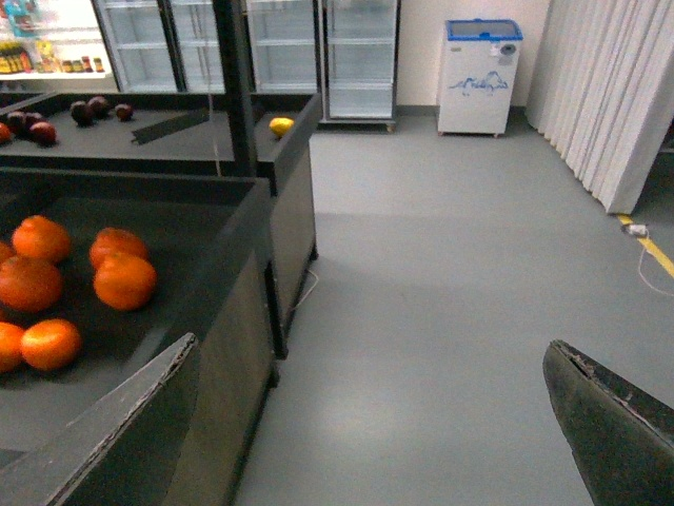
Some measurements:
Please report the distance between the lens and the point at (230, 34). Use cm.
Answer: Close to 87.5 centimetres.
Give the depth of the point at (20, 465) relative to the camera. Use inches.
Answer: It's about 2.4 inches away.
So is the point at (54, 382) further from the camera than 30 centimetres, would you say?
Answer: yes
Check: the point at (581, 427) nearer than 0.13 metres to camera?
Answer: yes
